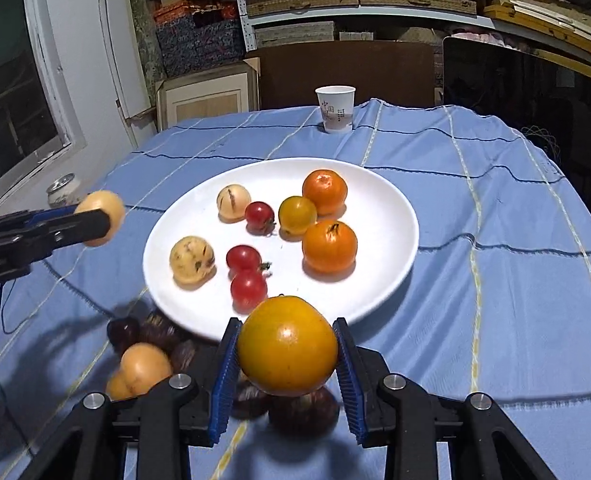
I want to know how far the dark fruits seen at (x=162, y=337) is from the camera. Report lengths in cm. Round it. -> 20 centimeters
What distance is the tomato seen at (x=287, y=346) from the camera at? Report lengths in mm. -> 93 millimeters
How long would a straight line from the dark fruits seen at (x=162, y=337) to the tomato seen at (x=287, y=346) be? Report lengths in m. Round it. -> 0.15 meters
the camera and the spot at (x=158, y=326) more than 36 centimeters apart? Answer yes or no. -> no
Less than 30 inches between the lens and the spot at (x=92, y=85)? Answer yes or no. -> no
